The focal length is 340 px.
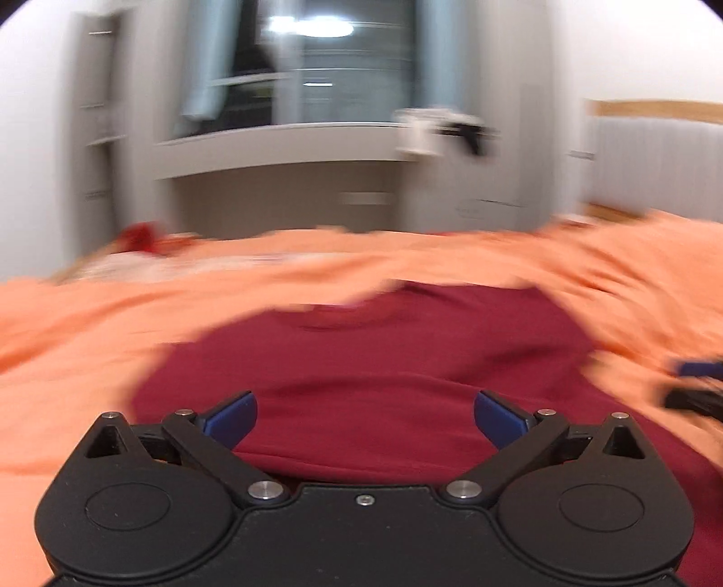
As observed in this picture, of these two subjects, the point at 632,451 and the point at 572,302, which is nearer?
the point at 632,451

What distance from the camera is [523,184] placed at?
1781mm

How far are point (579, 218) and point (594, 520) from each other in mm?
1625

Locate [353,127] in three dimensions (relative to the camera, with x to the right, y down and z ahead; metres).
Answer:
(-0.081, -0.954, 1.557)

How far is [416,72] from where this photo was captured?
86.34 inches

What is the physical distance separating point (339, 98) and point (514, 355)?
253.6 cm

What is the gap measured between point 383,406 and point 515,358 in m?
0.145

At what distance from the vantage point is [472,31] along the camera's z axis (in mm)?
1514

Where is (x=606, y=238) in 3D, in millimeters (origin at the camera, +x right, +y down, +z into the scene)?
(513, -161, 589)

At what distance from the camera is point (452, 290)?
0.445 m

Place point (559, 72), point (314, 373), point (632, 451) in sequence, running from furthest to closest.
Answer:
point (559, 72), point (314, 373), point (632, 451)

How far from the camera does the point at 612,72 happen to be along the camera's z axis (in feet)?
3.627

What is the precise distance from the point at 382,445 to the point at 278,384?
101 millimetres

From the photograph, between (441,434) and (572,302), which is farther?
(572,302)

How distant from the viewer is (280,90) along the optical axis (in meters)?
1.962

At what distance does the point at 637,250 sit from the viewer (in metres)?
0.500

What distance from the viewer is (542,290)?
0.406 m
